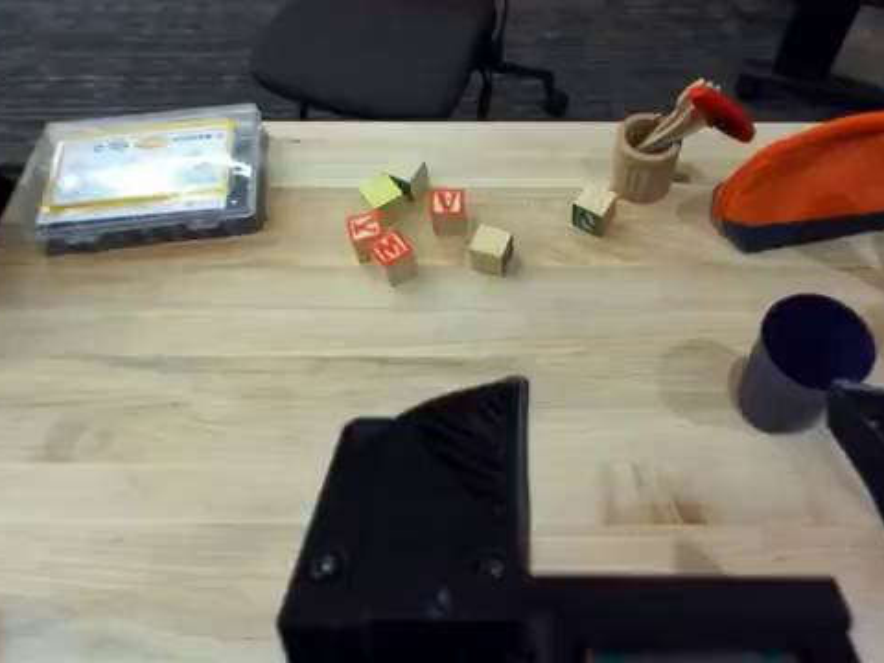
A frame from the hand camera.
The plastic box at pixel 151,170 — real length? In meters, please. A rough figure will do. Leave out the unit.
0.24
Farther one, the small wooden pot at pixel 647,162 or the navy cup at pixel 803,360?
small wooden pot
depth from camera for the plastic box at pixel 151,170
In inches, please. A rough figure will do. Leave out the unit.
24
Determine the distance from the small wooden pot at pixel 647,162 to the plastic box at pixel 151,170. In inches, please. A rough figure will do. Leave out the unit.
18
